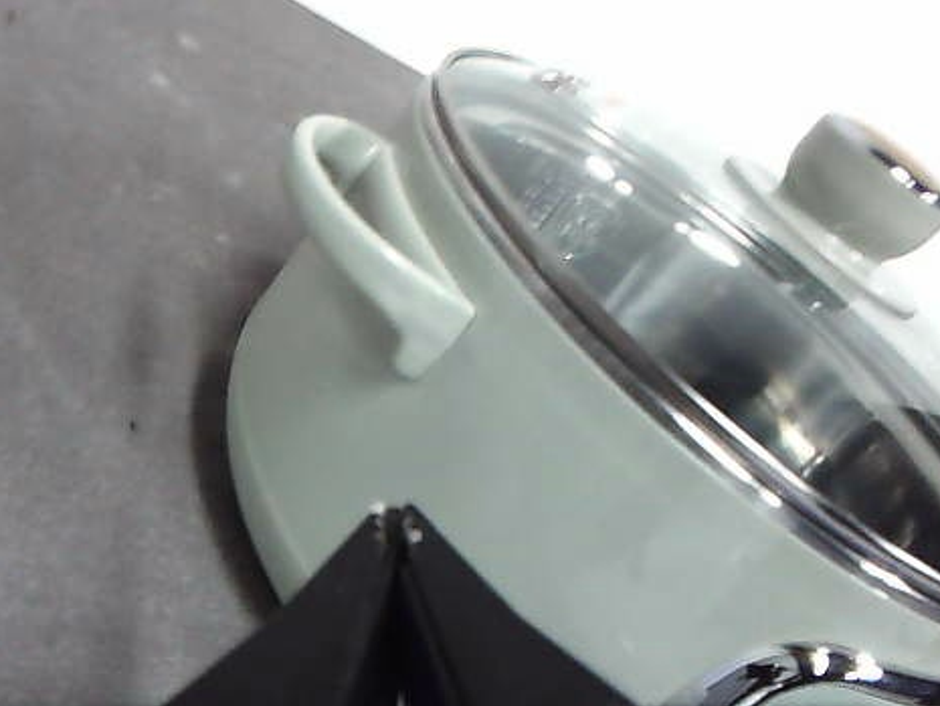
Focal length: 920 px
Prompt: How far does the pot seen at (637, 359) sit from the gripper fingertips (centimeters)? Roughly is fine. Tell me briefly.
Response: roughly 8 centimeters

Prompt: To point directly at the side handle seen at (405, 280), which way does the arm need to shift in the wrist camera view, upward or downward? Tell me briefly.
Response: Up in the wrist-cam view.

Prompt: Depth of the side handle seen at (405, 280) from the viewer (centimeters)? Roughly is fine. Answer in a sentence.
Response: It's roughly 20 centimeters from the lens.

